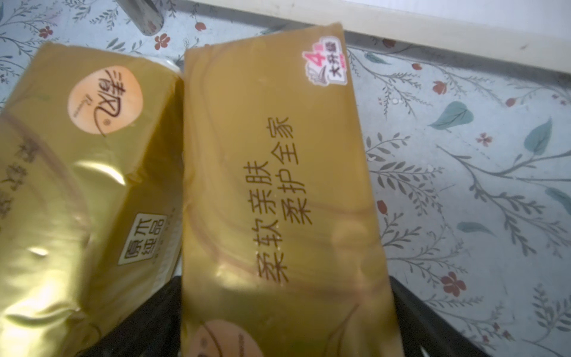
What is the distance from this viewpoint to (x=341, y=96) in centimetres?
8.8

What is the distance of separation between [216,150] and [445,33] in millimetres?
131

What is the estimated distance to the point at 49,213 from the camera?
0.080 m

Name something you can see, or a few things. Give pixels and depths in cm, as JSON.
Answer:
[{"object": "mat", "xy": [463, 160], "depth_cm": 15.0}, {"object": "gold tissue pack", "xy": [272, 185], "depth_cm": 7.9}]

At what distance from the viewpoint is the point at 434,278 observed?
5.32 inches

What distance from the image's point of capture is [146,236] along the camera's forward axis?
4.19 inches

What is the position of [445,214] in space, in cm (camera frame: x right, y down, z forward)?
(11.7, 2.6, 14.3)

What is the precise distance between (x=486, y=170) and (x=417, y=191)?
5.4 centimetres

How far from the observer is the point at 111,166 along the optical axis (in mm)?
87

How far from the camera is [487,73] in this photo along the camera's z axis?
0.164m

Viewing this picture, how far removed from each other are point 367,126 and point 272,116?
10.6 cm

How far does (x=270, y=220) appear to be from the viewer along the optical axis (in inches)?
2.97

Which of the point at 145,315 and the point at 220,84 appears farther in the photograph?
the point at 220,84

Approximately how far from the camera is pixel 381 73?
0.170 meters

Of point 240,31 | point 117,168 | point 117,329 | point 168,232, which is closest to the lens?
point 117,329

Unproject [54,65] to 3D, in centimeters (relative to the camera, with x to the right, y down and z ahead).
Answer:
(-11.0, -4.9, 9.6)

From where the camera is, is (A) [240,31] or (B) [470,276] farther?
(A) [240,31]

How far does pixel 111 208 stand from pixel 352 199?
101mm
